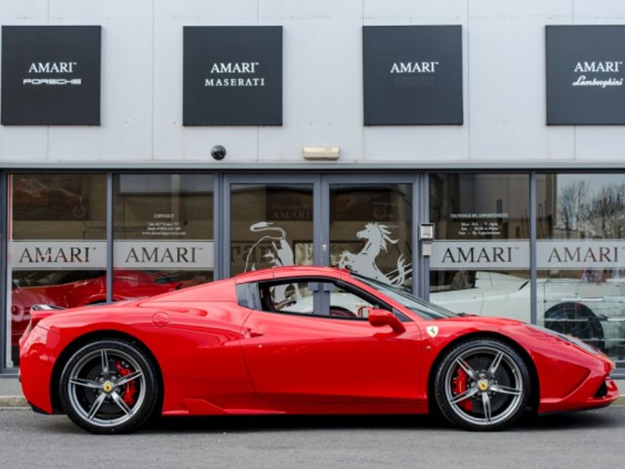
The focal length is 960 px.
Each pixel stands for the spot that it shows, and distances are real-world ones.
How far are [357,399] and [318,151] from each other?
183 inches

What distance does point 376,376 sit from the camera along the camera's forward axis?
25.1 feet

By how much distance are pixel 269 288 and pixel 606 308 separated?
545cm

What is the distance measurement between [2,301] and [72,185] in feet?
5.44

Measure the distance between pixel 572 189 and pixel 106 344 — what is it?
21.5 ft

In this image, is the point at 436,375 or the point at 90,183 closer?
the point at 436,375

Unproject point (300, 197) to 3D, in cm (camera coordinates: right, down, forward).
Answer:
(-15, -46, 1192)

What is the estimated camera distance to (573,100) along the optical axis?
463 inches

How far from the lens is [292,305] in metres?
8.38

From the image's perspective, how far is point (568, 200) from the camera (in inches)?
467

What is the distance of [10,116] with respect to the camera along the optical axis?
465 inches

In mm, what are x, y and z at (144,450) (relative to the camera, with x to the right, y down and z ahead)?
(-1228, 1579, 7036)

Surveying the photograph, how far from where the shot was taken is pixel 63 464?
655cm

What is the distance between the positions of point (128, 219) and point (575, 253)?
5.54 m

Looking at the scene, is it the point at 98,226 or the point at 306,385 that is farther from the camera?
the point at 98,226

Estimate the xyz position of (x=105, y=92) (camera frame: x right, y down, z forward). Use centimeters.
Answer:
(-256, -175, 1189)

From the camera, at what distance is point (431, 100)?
11787mm

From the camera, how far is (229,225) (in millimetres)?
11890

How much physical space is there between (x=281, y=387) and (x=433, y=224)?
15.4ft

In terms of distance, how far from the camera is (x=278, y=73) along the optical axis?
38.9 feet
